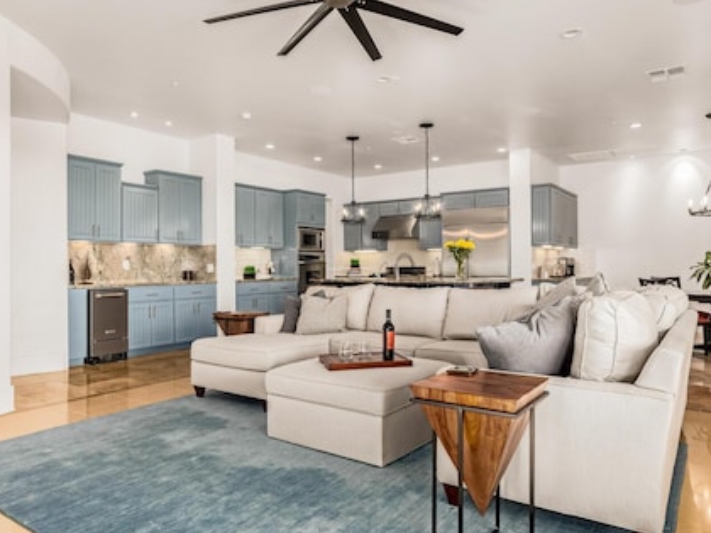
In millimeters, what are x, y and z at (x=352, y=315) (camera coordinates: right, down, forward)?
(-24, 474, 5218)

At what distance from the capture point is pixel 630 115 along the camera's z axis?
21.3 feet

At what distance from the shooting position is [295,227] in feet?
29.1

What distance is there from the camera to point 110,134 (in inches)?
272

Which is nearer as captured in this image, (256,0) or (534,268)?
(256,0)

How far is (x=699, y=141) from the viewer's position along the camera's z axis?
7734 millimetres

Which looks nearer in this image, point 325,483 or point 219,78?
point 325,483

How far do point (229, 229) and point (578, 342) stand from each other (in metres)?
5.98

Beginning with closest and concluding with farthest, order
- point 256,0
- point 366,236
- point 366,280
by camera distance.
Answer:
point 256,0 → point 366,280 → point 366,236

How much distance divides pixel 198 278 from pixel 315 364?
182 inches

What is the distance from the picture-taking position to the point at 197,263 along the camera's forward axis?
306 inches

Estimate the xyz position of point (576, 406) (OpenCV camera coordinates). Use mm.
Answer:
(889, 565, 2166)

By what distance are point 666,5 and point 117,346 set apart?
633 cm

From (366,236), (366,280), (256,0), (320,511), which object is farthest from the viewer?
(366,236)

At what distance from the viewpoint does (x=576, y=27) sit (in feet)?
13.5

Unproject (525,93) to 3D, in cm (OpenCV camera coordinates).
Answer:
(181, -184, 568)

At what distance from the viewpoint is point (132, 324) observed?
6633 millimetres

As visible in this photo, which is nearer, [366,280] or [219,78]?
[219,78]

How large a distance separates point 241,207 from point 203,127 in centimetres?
143

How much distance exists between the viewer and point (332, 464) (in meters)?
3.04

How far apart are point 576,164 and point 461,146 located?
8.69 ft

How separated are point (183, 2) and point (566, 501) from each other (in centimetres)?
382

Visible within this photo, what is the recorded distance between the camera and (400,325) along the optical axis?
16.3ft
